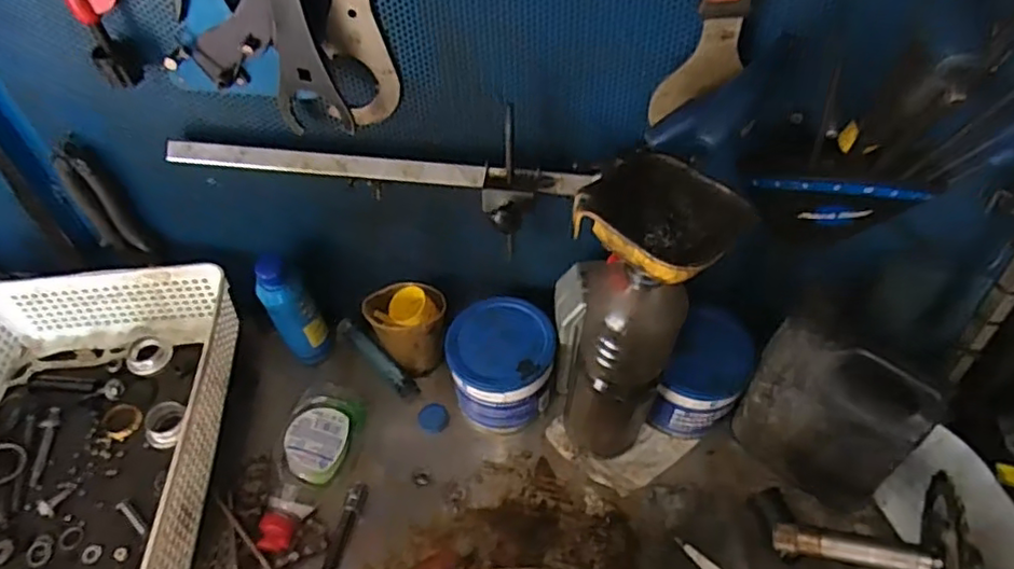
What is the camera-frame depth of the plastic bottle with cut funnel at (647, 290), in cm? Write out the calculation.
Edges: (719, 182), (576, 446)
True span across the line of sight: about 24.5 cm
Span in the image = sqrt((719 - 576)^2 + (446 - 182)^2) = 300 px
Focal length: about 660 px
Distance = focal length * true span / span in the image = 660 * 24.5 / 300 = 53.9 cm
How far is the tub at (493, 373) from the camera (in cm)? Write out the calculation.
Edges: (499, 296), (499, 432)
True span across the line of sight: about 13.6 cm
Span in the image = 432 - 296 = 136 px
Distance = focal length * true span / span in the image = 660 * 13.6 / 136 = 66.0 cm
